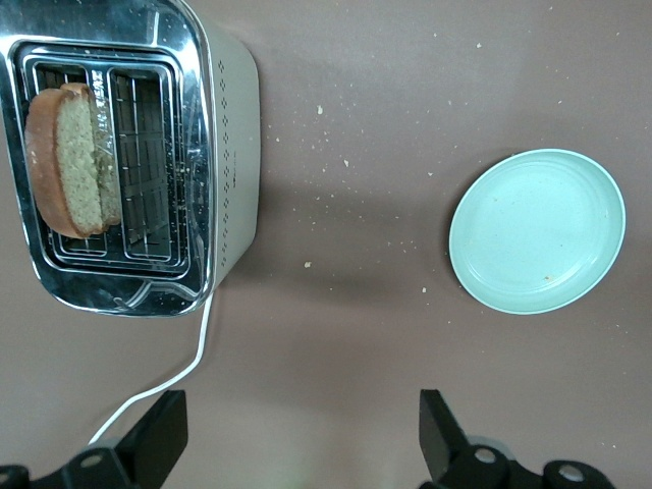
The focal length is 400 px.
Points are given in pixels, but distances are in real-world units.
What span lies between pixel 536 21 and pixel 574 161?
6.00 inches

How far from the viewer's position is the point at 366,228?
0.480 m

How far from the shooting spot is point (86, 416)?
1.926 ft

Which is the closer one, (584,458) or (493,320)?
(493,320)

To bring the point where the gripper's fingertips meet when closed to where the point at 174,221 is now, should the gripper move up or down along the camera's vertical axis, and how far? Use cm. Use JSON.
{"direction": "up", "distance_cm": 8.3}

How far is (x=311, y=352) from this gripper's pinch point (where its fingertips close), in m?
0.383

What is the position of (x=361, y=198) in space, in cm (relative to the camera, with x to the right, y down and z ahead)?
(3.8, -6.0, 46.9)

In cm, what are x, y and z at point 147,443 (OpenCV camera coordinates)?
(-5.5, 5.9, 11.8)

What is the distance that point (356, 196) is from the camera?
0.468 meters

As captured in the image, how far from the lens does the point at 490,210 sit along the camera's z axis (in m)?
0.462

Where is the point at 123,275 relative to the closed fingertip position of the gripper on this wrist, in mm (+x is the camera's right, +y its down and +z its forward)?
(-153, -41, 148)

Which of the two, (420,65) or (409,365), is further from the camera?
(409,365)

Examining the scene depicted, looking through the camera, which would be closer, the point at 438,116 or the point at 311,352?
the point at 438,116

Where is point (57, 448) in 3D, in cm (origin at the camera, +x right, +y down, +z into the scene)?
(-42.3, 31.1, 60.9)

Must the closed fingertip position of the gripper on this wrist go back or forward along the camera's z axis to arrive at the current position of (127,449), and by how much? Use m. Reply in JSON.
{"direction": "back", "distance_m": 0.051}

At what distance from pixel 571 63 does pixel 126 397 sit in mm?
709

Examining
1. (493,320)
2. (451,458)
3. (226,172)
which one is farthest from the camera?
(493,320)

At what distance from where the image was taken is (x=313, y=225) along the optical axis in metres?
0.481

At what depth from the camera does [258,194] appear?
0.471 meters

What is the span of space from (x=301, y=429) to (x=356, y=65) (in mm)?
495

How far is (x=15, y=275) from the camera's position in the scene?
0.520m

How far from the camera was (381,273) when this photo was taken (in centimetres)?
49.7

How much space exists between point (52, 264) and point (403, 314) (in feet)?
1.259

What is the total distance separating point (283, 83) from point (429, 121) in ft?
0.547

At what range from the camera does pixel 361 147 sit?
451 mm

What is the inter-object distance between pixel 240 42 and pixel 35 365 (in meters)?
0.530

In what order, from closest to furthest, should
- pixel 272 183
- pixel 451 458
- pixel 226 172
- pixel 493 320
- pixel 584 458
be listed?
1. pixel 451 458
2. pixel 226 172
3. pixel 272 183
4. pixel 493 320
5. pixel 584 458
